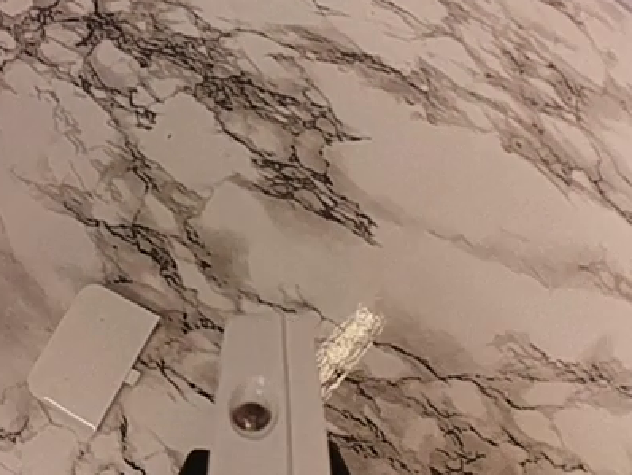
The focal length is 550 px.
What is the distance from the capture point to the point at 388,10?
0.32 m

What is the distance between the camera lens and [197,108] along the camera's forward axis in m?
0.27

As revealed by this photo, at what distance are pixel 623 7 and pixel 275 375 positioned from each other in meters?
0.45

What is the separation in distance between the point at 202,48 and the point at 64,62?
7.8 centimetres

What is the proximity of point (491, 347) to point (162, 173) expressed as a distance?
0.567ft

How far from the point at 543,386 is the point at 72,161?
0.25 m

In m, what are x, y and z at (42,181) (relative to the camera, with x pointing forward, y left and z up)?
(0.236, 0.129, 0.025)

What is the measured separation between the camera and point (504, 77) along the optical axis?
31.4 cm

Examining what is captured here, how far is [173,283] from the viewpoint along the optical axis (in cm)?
22.9

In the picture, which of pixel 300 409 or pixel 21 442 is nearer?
pixel 300 409

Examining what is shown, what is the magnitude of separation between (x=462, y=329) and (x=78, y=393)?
0.546ft

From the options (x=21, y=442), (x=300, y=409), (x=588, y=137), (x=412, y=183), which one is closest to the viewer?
(x=300, y=409)

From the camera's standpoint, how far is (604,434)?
0.23 meters

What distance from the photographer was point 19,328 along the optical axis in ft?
0.68

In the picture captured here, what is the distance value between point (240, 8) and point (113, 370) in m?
0.22

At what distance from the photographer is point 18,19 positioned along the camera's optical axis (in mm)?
273

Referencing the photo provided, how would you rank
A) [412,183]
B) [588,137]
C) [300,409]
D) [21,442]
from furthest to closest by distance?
1. [588,137]
2. [412,183]
3. [21,442]
4. [300,409]

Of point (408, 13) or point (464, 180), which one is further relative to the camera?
point (408, 13)

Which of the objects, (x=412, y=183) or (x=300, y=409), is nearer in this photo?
(x=300, y=409)

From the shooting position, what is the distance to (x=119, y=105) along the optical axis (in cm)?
26.0

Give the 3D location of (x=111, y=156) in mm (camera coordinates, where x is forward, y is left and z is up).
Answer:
(248, 98, 38)

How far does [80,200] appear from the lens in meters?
0.23

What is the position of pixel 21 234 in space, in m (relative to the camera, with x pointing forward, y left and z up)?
(0.223, 0.133, 0.000)
